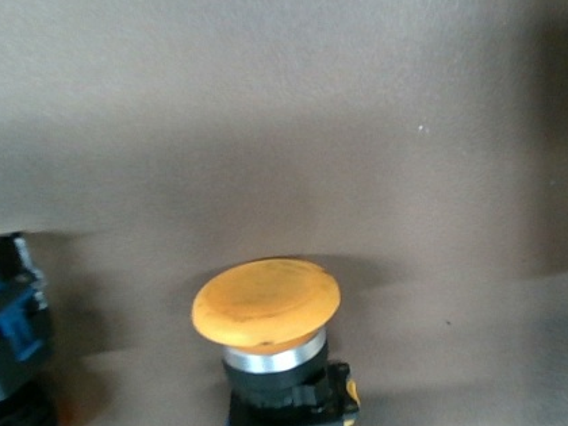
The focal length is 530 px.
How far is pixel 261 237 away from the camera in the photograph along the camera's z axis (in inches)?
6.06

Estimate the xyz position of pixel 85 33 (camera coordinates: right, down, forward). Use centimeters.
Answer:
(-5.0, -4.5, 14.0)

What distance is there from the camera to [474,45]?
13.4cm

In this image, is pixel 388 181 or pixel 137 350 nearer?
pixel 388 181

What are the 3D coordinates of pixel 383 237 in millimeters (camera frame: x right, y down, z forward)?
(29, 7, 151)

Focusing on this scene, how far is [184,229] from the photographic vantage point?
0.507 ft

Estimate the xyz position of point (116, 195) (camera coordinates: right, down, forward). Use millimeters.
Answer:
(-47, -5, 152)

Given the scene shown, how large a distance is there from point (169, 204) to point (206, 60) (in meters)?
0.04

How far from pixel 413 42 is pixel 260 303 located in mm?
77

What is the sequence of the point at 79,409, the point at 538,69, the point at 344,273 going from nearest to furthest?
the point at 538,69 → the point at 344,273 → the point at 79,409

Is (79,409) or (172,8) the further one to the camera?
(79,409)

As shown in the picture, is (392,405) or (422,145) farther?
(392,405)

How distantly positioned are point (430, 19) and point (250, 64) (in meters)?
0.05

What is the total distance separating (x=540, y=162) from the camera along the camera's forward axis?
0.463ft

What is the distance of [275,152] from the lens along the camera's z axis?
14.6 centimetres

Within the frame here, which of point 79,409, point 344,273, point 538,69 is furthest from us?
point 79,409

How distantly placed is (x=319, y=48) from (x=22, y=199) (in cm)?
9.4

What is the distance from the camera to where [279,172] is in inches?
5.81

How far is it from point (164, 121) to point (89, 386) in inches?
3.62

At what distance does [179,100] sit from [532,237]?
106 millimetres

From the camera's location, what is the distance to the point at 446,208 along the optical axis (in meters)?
0.15

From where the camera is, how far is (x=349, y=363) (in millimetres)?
166

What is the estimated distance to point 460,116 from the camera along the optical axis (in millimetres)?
140
